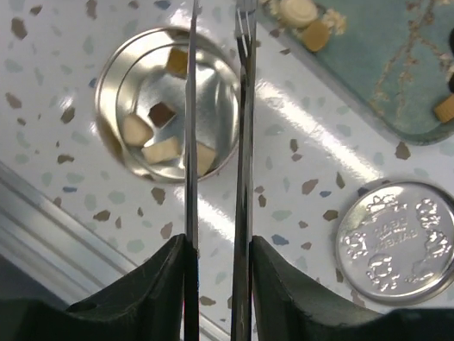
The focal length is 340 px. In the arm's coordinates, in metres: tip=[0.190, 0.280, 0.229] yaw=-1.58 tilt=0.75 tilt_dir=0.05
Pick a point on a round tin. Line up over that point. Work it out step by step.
Round tin: pixel (402, 236)
Going straight down, the gripper lands at: (231, 194)
Error right in the picture ≈ 0.183 m
Error up in the picture ≈ -0.045 m
Picture right, in the arm's axes = (cos(yaw), sin(yaw)) = (cos(-1.58), sin(-1.58)) = (-0.009, -1.000)
Picture up, in the arm's axes = (-sin(yaw), cos(yaw)) = (1.000, -0.009)
Move = error right × picture right + error up × picture up = 0.183 × (-0.009, -1.000) + (-0.045) × (1.000, -0.009) = (-0.047, -0.183) m
New position = tip + move = (0.190, 0.280) + (-0.047, -0.183) = (0.143, 0.097) m
Length of the move = √((-0.047)² + (-0.183)²) = 0.189 m
Already lined up (within 0.02 m)? 0.189 ≥ 0.02, so no
